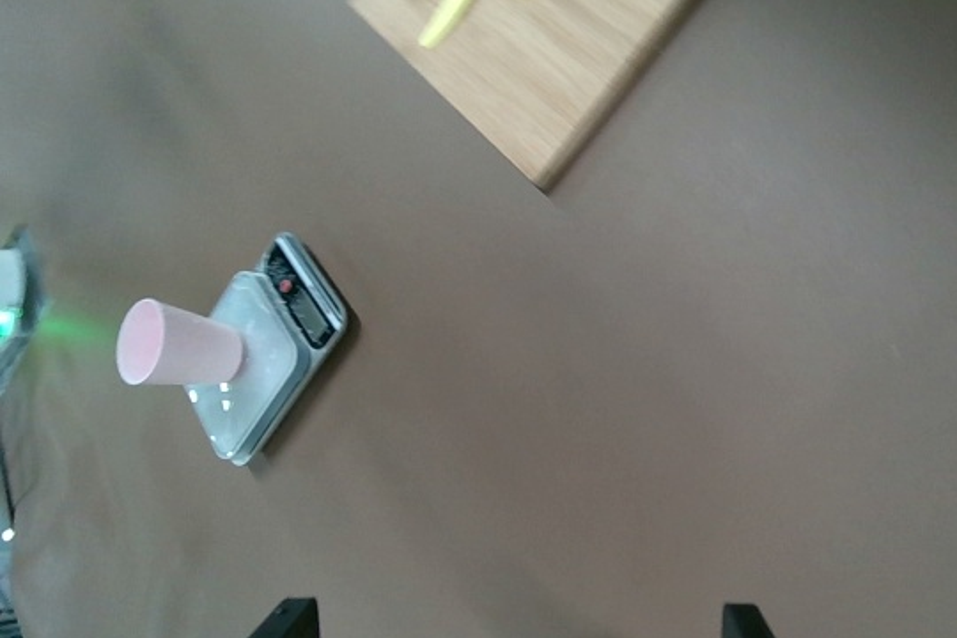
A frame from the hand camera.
- Which way does the pink cup travel if it's shoved inward, toward the photo's middle, left or right?
- Right
- Does a leftward nudge carry the pink cup toward the centre or away from the centre of the image?
- Away from the centre
